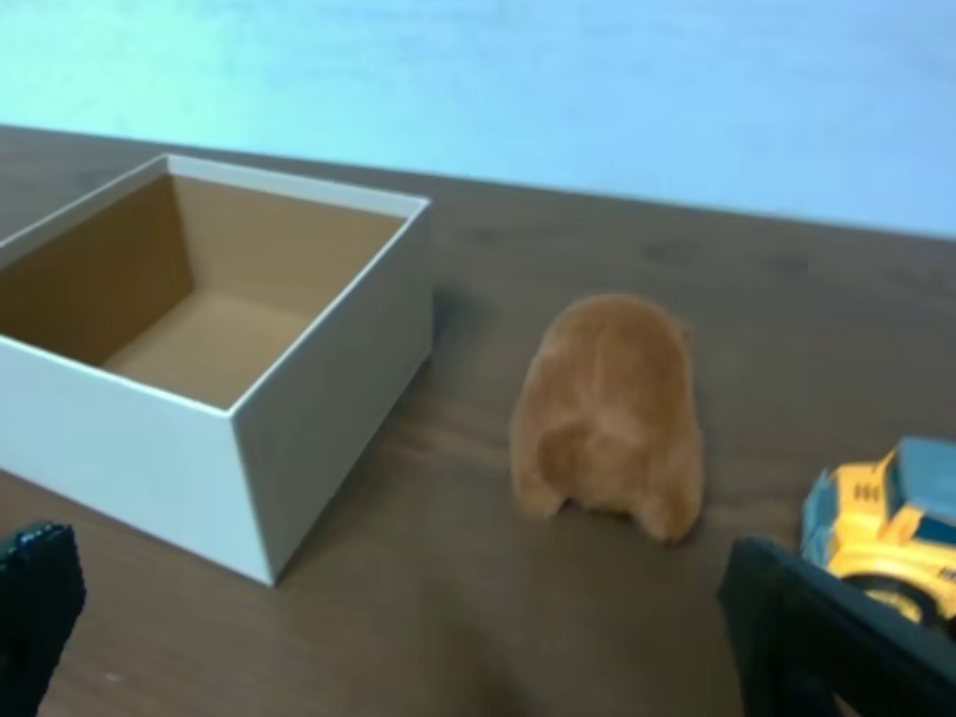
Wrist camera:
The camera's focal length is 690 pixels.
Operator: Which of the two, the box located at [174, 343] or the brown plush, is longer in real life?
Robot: box
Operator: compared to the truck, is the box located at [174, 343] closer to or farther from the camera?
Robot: farther
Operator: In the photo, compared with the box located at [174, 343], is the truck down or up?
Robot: down
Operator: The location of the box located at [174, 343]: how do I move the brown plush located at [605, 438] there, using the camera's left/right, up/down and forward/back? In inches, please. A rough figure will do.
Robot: left by 9 / up by 1 / forward by 6
